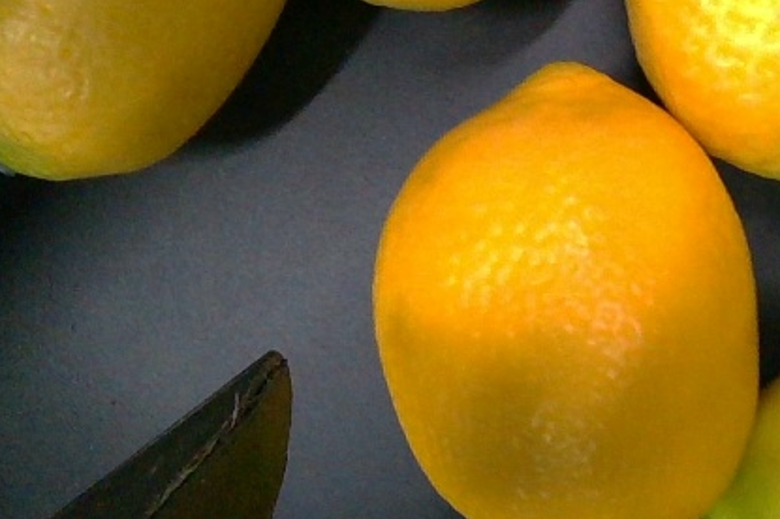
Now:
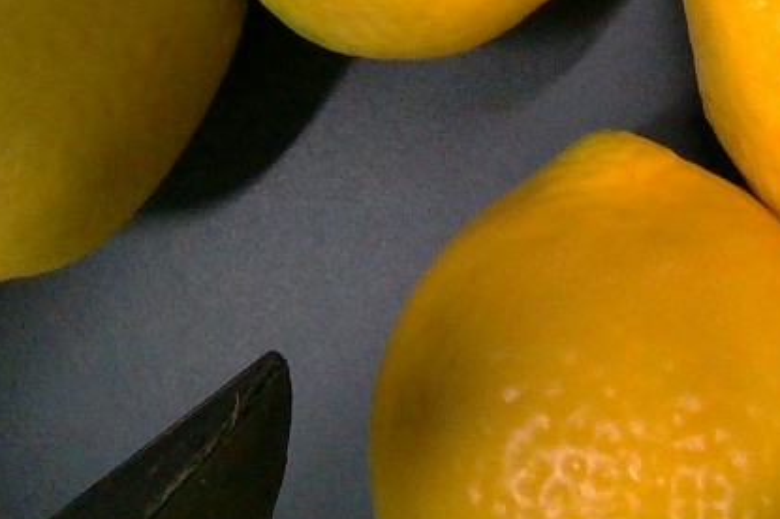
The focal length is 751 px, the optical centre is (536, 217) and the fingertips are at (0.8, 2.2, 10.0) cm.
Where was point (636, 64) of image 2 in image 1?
[593, 31]
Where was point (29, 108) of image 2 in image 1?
[140, 25]
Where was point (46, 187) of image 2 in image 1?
[143, 91]
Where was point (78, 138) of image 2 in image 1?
[171, 54]
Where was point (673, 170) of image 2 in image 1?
[606, 84]
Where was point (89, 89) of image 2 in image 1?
[183, 17]
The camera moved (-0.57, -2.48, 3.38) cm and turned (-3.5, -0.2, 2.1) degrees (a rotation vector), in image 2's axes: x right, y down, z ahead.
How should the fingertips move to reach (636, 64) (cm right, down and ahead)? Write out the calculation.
Match in image 1: (593, 31)
Lens distortion: small
With the camera's turn undone = (593, 31) rotated by (3.5, 0.2, -2.1) degrees = (589, -21)
Shift in y = -21 - 64 = -85 px
Pixels from centre = -21 - 217 = -238 px
Depth = (focal length × move down - pixels from centre × move ahead) / shift = (751 × (-2.48) - (-238) × 3.38) / (-85) = (-1862.48 - (-804.44)) / (-85) = -1058.04 / (-85) = 12.4 cm
Right of the camera = (x - centre x) × depth / focal length = (636 - 536) × 12.4 / 751 = 1.7 cm
Down from the camera = (y - centre y) × depth / focal length = (64 - 217) × 12.4 / 751 = -2.5 cm
Offset = (right, down, depth) - fingertips = (1.7, -2.5, 12.4) - (0.8, 2.2, 10.0) = (0.9, -4.7, 2.4) cm
Is that point where the fingertips would close? no
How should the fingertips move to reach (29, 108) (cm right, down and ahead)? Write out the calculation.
Match in image 1: (140, 25)
Lens distortion: small
With the camera's turn undone = (140, 25) rotated by (3.5, 0.2, -2.1) degrees = (129, -9)
Shift in y = -9 - 108 = -117 px
Pixels from centre = -9 - 217 = -226 px
Depth = (focal length × move down - pixels from centre × move ahead) / shift = (751 × (-2.48) - (-226) × 3.38) / (-117) = (-1862.48 - (-763.88)) / (-117) = -1098.6 / (-117) = 9.4 cm
Right of the camera = (x - centre x) × depth / focal length = (29 - 536) × 9.4 / 751 = -6.3 cm
Down from the camera = (y - centre y) × depth / focal length = (108 - 217) × 9.4 / 751 = -1.4 cm
Offset = (right, down, depth) - fingertips = (-6.3, -1.4, 9.4) - (0.8, 2.2, 10.0) = (-7.1, -3.6, -0.6) cm
Is that point where the fingertips would close? no
